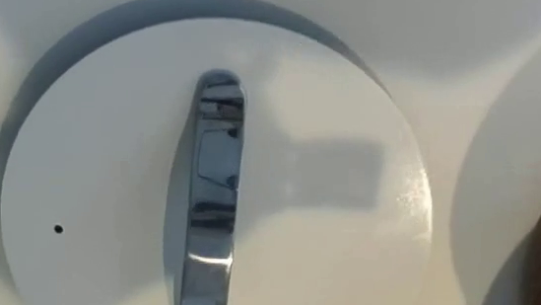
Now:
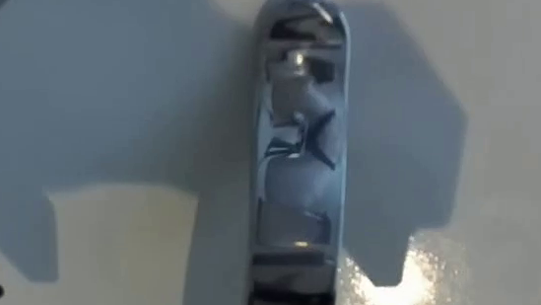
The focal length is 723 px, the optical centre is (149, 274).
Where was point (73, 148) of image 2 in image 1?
[97, 152]
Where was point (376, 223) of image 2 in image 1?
[272, 195]
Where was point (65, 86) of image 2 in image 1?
[91, 119]
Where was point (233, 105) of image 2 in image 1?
[185, 129]
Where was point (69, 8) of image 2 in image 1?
[92, 79]
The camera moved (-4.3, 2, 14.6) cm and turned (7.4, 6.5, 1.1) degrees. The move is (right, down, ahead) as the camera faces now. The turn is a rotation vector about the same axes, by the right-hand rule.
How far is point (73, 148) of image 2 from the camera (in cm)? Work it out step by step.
Match in image 1: (97, 152)
Lens distortion: small
Corrected for the turn = (97, 152) rotated by (-7.4, -6.5, -1.1) degrees = (13, 247)
Shift in y = 247 - 148 = 99 px
Pixels from centre = 247 - 274 = -27 px
Depth = (focal length * move down - pixels from centre * move ahead) / shift = (723 * 2 - (-27) * 14.6) / 99 = (1446 - (-394.2)) / 99 = 1840.2 / 99 = 18.6 cm
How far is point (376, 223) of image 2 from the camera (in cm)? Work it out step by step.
Match in image 1: (272, 195)
Lens distortion: small
Corrected for the turn = (272, 195) rotated by (-7.4, -6.5, -1.1) degrees = (188, 288)
Shift in x = 188 - 376 = -188 px
Pixels from centre = 188 - 149 = 39 px
Depth = (focal length * move right - pixels from centre * move ahead) / shift = (723 * (-4.3) - 39 * 14.6) / (-188) = (-3108.9 - 569.4) / (-188) = -3678.3 / (-188) = 19.6 cm
